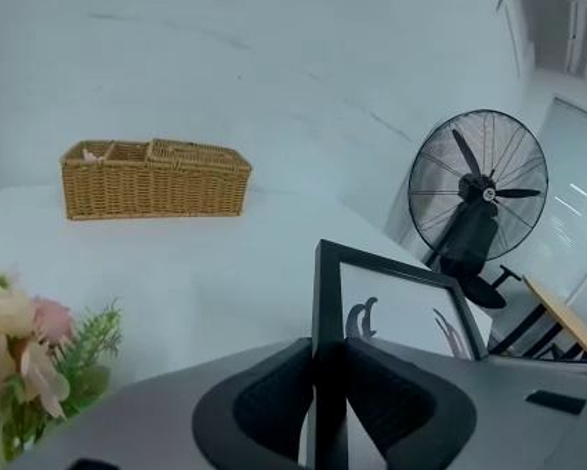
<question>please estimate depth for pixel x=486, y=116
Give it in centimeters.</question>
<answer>59.9 cm</answer>
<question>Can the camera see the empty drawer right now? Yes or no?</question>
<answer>No</answer>
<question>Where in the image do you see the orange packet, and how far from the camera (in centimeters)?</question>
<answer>This photo doesn't show any orange packet.</answer>
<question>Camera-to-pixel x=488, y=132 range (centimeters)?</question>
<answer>63.0 cm</answer>
